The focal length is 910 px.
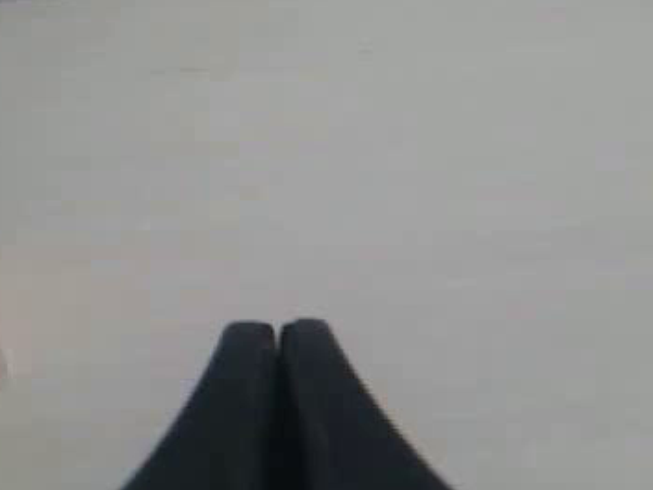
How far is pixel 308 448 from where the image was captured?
8.8 centimetres

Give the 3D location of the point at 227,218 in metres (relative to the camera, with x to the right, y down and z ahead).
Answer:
(-0.047, -0.013, 0.436)

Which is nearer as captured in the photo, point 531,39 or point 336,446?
point 336,446

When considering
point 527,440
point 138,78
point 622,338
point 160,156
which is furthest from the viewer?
point 138,78

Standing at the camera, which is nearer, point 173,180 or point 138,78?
point 173,180

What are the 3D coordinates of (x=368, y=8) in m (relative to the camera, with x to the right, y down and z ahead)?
(0.029, -0.159, 0.607)

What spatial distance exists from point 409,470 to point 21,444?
0.287 metres

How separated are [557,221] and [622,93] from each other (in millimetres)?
124

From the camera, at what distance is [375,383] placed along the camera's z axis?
1.163 ft

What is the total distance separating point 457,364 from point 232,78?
0.254m

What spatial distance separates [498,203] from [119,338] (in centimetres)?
18.5

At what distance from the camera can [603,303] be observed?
385 mm

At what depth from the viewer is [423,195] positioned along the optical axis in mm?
443

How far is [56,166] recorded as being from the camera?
18.90 inches

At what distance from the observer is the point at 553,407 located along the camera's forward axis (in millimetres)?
345

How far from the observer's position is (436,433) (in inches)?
13.24

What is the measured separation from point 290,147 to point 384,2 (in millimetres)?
183

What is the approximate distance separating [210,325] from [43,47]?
300 mm

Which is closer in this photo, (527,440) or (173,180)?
(527,440)

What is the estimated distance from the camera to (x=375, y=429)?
0.299 feet

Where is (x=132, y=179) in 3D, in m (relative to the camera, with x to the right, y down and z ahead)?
(-0.100, -0.033, 0.465)

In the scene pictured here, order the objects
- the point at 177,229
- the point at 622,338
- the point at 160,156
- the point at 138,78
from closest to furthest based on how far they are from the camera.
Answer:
1. the point at 622,338
2. the point at 177,229
3. the point at 160,156
4. the point at 138,78

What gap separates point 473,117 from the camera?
1.622 feet
